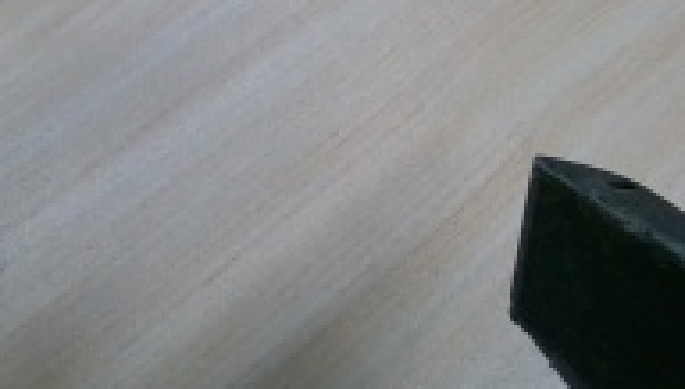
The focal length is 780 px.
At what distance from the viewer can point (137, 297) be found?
0.125m

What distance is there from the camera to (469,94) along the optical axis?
6.29 inches

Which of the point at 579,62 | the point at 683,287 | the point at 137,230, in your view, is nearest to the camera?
the point at 683,287

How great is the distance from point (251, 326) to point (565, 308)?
2.11 inches

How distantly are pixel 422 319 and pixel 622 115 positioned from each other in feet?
0.207

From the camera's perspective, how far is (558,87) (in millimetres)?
167

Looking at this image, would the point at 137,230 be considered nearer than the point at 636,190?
No

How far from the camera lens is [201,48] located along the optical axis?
5.77 inches

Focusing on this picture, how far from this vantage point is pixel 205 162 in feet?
0.452

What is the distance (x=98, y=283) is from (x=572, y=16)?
0.115 m

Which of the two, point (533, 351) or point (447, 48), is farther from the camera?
point (447, 48)

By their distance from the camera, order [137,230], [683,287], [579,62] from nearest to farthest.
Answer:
[683,287] < [137,230] < [579,62]

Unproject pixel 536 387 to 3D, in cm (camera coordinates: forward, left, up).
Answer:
(14.0, -3.1, -3.2)

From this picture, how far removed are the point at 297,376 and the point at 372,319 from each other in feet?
0.055

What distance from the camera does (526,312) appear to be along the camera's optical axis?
4.03 inches

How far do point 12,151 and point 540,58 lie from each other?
4.21 inches

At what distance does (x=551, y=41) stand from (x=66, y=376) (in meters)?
0.118

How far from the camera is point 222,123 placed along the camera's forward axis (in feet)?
0.465

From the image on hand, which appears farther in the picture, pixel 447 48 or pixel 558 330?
pixel 447 48

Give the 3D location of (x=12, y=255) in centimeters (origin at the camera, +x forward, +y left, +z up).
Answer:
(12.2, 5.5, -1.0)

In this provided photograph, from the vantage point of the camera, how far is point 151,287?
12.7 centimetres

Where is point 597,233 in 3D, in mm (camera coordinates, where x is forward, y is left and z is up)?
(89, -26, -4)

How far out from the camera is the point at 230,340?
127 mm
